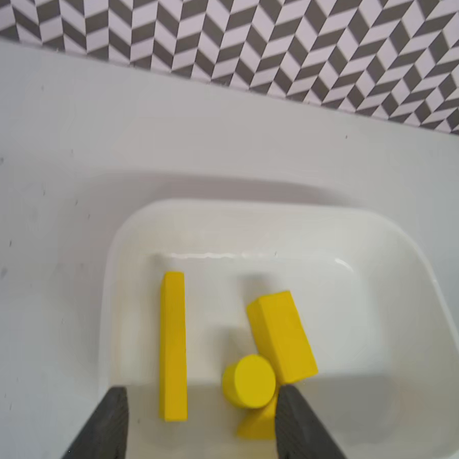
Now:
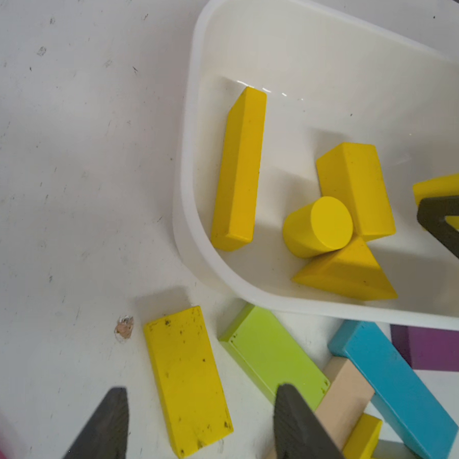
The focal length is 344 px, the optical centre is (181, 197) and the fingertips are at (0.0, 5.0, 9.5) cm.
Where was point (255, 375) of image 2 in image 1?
out of view
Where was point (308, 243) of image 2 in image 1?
[239, 401]
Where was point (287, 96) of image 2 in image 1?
[212, 256]
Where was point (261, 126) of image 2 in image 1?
[182, 305]
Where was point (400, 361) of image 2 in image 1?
out of view
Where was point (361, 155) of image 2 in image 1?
[278, 305]
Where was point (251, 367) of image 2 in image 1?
out of view
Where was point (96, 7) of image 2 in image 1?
[46, 220]
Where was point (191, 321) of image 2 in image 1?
out of view
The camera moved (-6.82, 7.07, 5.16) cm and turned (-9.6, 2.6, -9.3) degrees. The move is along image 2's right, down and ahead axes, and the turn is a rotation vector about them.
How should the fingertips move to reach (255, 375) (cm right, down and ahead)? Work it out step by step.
Match in image 1: out of view, so can't triangulate
Depth ~ 19.1 cm
Right of the camera ~ 4.1 cm
Down from the camera ~ 9.2 cm
Offset = (right, down, depth) - fingertips = (4.1, 9.2, 19.1) - (0.0, 5.0, 9.5) = (4.1, 4.2, 9.6) cm
Would closing now pinch that exact spot? no
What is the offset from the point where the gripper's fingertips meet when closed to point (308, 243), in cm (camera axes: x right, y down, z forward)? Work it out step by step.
Match in image 1: (239, 401)
Lens distortion: small
Without the rotation = (239, 401) rotated by (9.6, -2.6, 9.3) degrees = (193, 334)
Disparity in x = 193 - 308 = -115 px
Pixels from centre = 193 - 181 = 12 px
Depth = (focal length * move right - pixels from centre * move ahead) / disparity = (344 * (-6.82) - 12 * 5.16) / (-115) = (-2346.08 - 61.92) / (-115) = -2408 / (-115) = 20.9 cm
Right of the camera ~ 7.7 cm
Down from the camera ~ 2.6 cm
Offset = (right, down, depth) - fingertips = (7.7, 2.6, 20.9) - (0.0, 5.0, 9.5) = (7.7, -2.4, 11.4) cm
Would closing now pinch that exact spot? no
